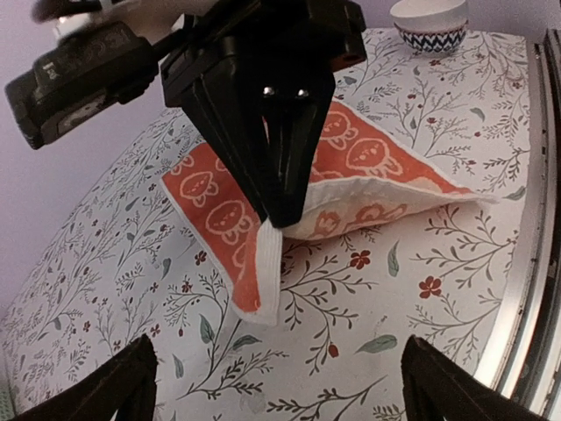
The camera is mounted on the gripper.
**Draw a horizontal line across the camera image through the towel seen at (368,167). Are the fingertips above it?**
No.

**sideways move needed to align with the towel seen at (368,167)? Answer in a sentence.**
The off-center distance of the towel seen at (368,167) from the gripper centerline is 8.9 centimeters to the right.

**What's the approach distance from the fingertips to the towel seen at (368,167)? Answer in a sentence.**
The approach-axis offset between the TCP and the towel seen at (368,167) is 21.4 centimeters.

